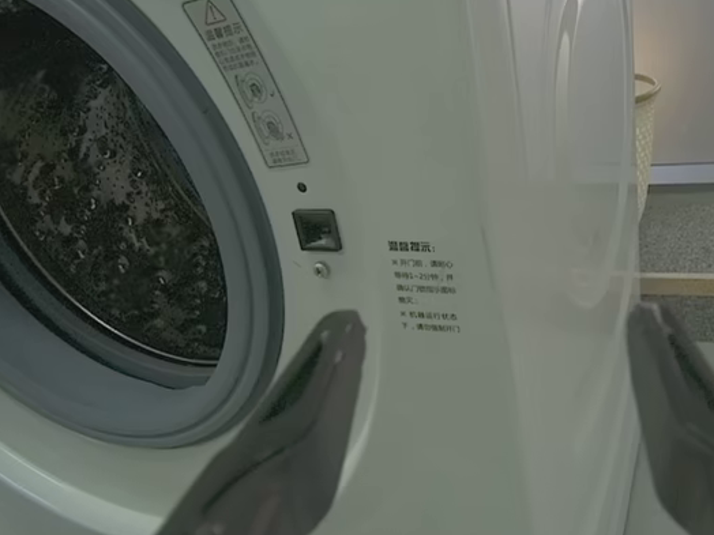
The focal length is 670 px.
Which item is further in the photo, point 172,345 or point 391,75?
point 172,345

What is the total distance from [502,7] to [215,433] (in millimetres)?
325

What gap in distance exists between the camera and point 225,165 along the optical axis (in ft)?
1.125

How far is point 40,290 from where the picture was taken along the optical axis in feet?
1.892

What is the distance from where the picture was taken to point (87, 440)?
537 mm

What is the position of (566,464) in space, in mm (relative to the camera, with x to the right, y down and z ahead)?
(126, 121, 400)

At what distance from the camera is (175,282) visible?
0.538 metres

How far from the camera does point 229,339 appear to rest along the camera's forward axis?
40.6cm

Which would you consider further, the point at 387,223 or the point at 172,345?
the point at 172,345

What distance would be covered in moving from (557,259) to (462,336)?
0.097 meters

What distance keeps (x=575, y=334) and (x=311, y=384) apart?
13.90 inches

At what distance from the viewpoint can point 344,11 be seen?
26.0 cm

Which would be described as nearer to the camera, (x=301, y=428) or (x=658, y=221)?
(x=301, y=428)

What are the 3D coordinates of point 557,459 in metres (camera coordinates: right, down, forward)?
(0.117, 0.113, 0.387)

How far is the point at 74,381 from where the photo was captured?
53.9 centimetres

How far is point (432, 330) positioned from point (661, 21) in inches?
40.10

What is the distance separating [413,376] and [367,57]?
6.00 inches

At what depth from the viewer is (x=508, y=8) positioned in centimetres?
27.1

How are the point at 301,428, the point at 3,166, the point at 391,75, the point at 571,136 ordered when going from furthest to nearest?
the point at 3,166 > the point at 571,136 > the point at 391,75 > the point at 301,428

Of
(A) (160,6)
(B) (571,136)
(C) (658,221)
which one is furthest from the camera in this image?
(C) (658,221)

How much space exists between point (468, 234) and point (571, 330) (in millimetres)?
156

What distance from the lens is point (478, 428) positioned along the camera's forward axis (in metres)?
0.328

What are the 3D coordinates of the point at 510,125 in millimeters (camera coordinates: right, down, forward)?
(65, -61, 282)
